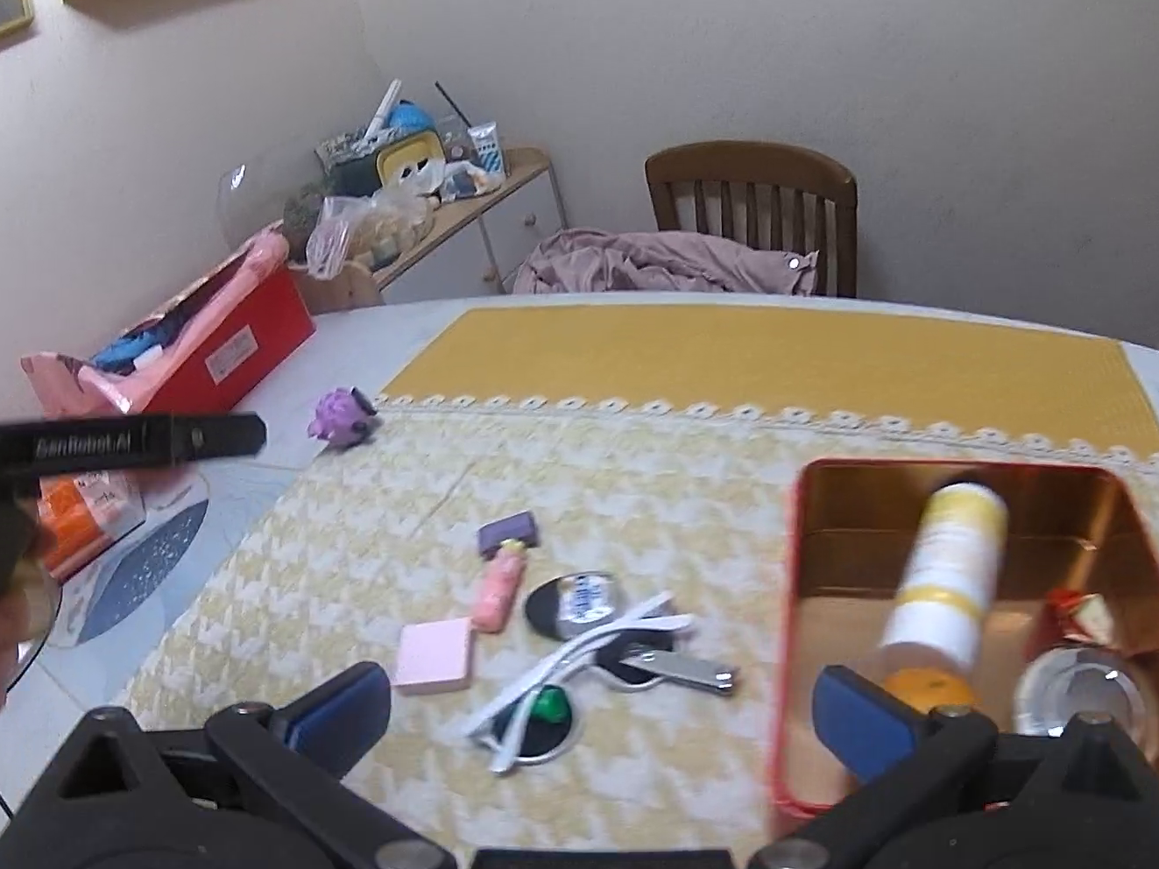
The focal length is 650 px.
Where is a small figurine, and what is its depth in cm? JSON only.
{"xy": [343, 420], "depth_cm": 52.0}
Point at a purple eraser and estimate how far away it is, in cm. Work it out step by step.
Location: (519, 526)
Edge pixels: (478, 542), (537, 527)
Apparent span = sqrt((537 - 478)^2 + (542 - 527)^2) = 61 px
Actual span ≈ 3.9 cm
Depth = focal length * actual span / apparent span = 650 * 3.9 / 61 = 41.6 cm
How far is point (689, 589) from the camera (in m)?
0.355
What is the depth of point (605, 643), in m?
0.321
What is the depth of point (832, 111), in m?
0.941
